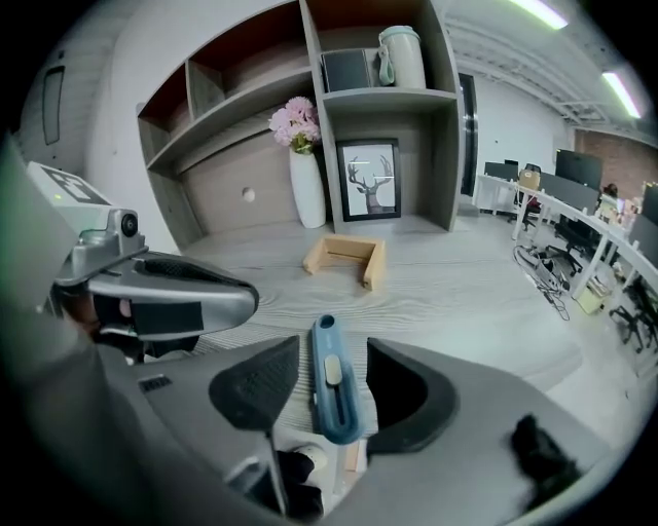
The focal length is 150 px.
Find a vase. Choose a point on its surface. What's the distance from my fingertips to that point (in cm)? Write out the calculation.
Where the fingertips would meet: at (323, 335), depth ≈ 10.7 cm
Vase: at (304, 173), depth ≈ 32.2 cm
Ahead = object depth − fingertip depth = 32.2 − 10.7 = 21.5 cm
Right of the fingertips ≈ -5.7 cm
Down from the fingertips ≈ -25.7 cm
Straight-line distance = √(ahead² + right² + down²) = √(21.5² + (-5.7)² + (-25.7)²) = 34.0 cm
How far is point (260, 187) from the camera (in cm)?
43.5
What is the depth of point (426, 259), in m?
0.22
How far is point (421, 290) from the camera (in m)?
0.17
